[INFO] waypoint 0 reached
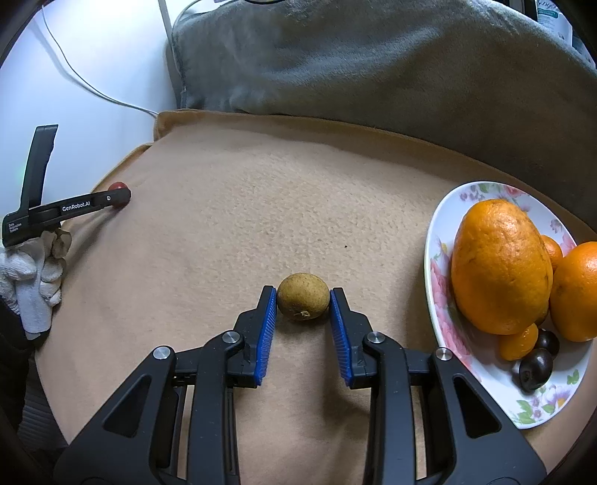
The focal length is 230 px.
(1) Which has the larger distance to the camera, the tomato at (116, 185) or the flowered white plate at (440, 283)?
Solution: the tomato
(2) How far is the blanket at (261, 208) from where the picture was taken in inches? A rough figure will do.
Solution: 7 inches
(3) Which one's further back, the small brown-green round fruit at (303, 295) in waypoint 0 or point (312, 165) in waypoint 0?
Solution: point (312, 165) in waypoint 0
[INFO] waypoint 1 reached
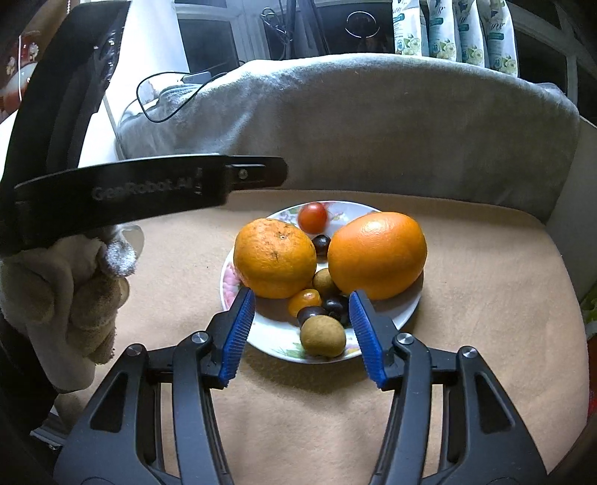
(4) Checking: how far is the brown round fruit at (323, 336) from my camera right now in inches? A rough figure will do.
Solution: 5 inches
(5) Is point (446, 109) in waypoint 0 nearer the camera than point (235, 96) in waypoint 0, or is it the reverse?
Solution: point (446, 109) in waypoint 0
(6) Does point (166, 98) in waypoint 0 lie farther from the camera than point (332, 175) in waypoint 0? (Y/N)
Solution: Y
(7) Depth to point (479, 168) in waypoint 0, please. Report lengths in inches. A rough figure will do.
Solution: 7 inches
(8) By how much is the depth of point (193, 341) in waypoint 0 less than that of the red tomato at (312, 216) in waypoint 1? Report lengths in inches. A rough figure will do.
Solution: 5 inches
